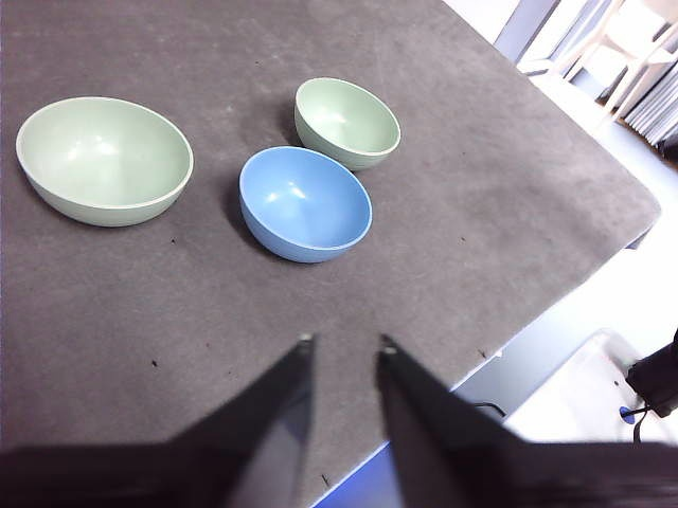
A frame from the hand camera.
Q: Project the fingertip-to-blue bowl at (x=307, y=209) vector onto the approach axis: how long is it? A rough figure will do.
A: Still 41 cm.
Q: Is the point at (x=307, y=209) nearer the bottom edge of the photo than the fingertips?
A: No.
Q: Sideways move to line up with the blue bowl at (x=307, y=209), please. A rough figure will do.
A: About 4 cm left.
